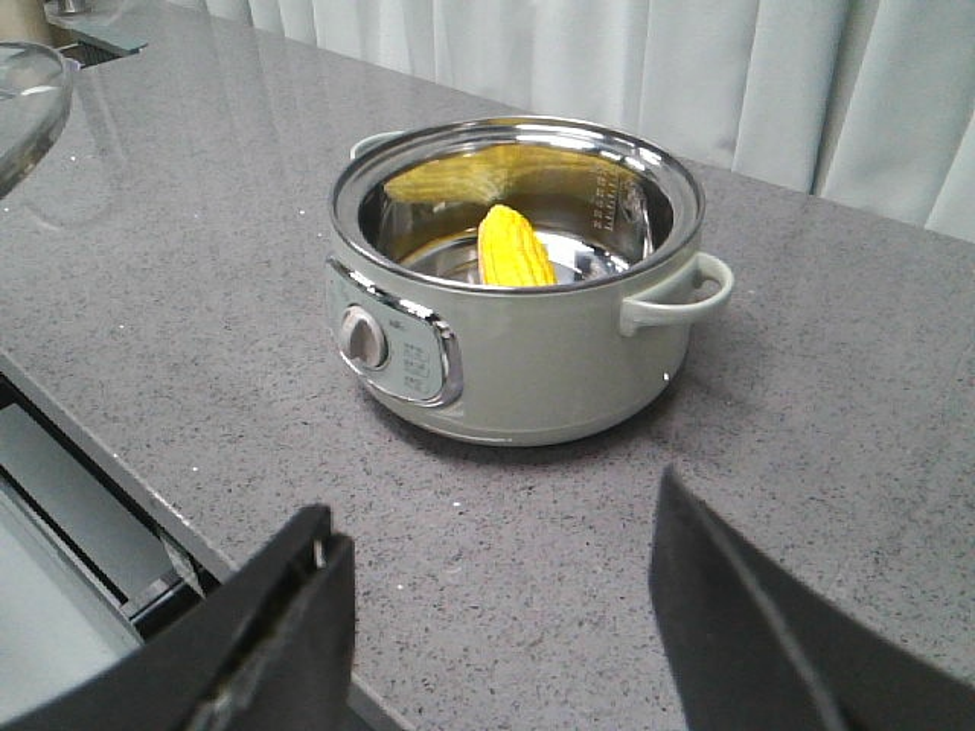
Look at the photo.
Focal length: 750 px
The fingertips lie closer to one of the corn at (512, 258) and the pot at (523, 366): the pot.
